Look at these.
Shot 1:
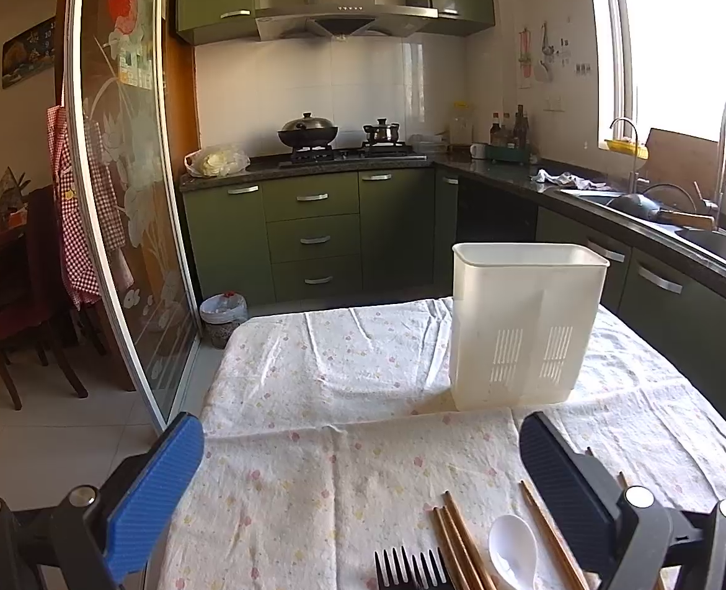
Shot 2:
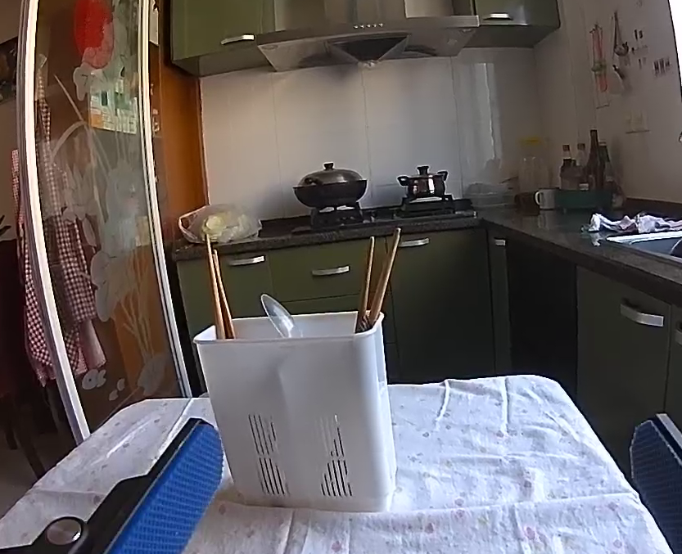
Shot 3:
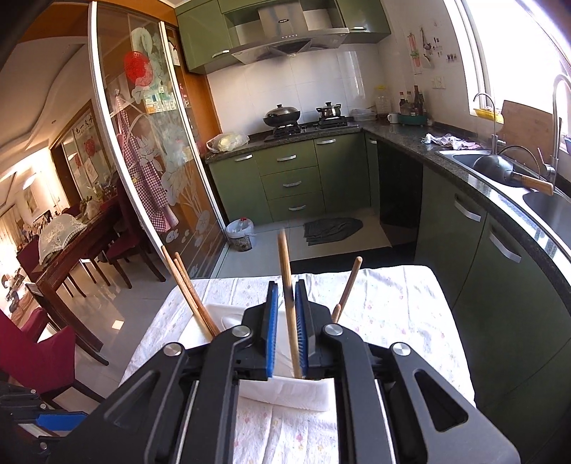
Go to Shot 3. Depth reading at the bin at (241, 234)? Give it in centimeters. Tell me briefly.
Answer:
Close to 178 centimeters.
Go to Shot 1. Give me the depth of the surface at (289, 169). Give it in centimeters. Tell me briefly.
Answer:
Maybe 176 centimeters.
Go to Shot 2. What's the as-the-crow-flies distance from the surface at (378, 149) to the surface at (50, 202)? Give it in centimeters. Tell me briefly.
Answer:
Best guess: 164 centimeters.
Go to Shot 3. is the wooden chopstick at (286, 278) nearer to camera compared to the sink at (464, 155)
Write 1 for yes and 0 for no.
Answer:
1
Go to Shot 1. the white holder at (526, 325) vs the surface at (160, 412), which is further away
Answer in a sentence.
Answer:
The more distant is the surface at (160, 412).
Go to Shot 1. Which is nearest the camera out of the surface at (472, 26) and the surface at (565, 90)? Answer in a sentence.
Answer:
The surface at (565, 90) is closer to the camera.
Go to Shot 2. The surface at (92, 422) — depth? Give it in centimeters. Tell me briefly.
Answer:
About 130 centimeters from the camera.
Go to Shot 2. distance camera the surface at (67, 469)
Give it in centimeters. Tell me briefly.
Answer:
49 centimeters.
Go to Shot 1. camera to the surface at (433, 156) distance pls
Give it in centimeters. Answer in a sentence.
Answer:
The surface at (433, 156) sits about 206 centimeters away.
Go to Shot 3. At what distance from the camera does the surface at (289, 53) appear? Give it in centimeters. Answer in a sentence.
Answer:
It's 145 centimeters away.
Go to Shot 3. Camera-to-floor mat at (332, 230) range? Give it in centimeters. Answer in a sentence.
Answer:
That's 182 centimeters.
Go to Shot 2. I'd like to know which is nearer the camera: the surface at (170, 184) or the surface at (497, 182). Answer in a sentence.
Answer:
The surface at (170, 184) is nearer the lens.
